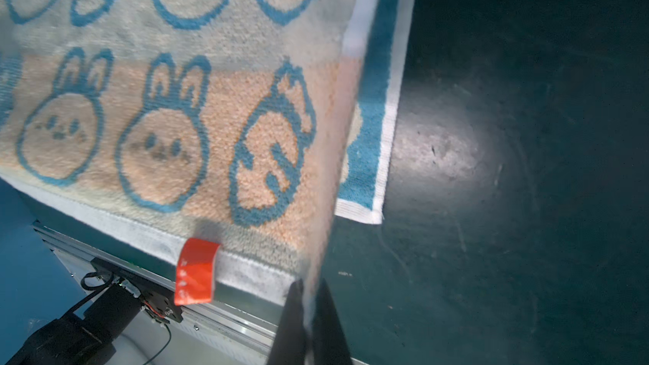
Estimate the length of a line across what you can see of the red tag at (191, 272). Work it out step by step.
True span ≈ 1.7 cm
Edge pixels: (176, 270), (214, 275)
Apparent span = √((214 - 176)² + (275 - 270)²) = 38 px
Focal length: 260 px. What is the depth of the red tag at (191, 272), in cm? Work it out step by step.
Depth = focal length × true span / apparent span = 260 × 1.7 / 38 = 11.6 cm
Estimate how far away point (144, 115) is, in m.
0.124
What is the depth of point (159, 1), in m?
0.118
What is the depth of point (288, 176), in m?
0.109
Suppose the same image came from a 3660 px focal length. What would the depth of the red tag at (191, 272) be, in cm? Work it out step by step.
Depth = focal length × true span / apparent span = 3660 × 1.7 / 38 = 163.7 cm
